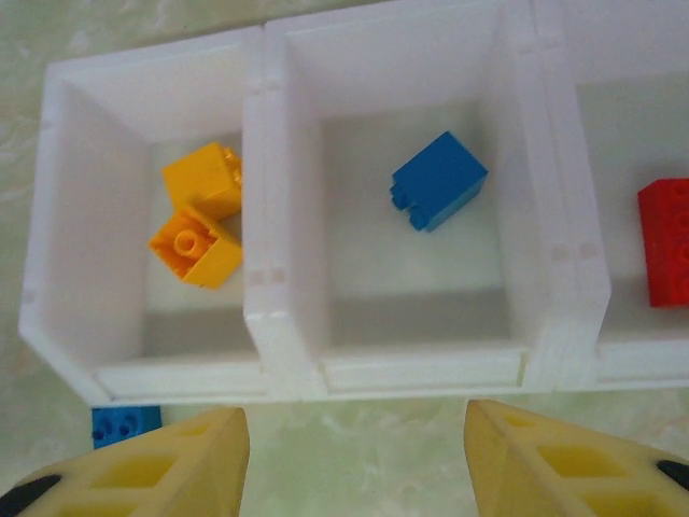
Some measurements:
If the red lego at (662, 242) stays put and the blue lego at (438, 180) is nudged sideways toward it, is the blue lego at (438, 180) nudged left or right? right
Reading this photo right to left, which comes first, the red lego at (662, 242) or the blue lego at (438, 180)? the red lego
